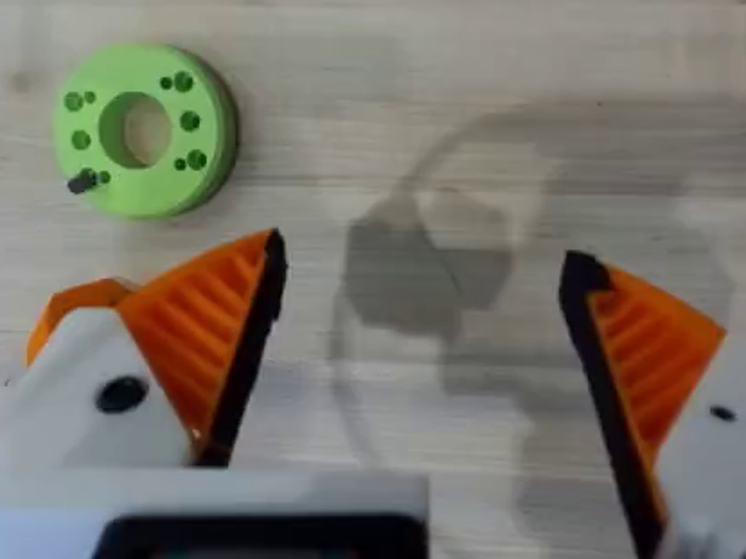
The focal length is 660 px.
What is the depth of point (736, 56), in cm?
31.0
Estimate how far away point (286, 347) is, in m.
0.344
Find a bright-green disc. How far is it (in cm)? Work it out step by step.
Pixel: (130, 72)
Endpoints: (53, 131), (234, 131)
Size in pixels = 234 - 53 = 181 px
Actual size ≈ 9.1 cm
Distance from the camera = focal length * actual size / size in pixels = 660 * 9.1 / 181 = 33.2 cm
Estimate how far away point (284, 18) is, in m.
0.330
